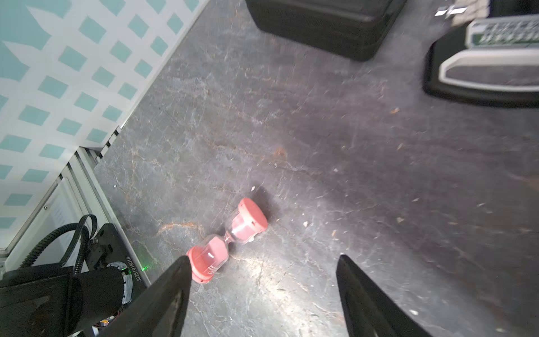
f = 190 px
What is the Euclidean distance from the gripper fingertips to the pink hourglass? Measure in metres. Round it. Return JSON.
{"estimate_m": 0.16}
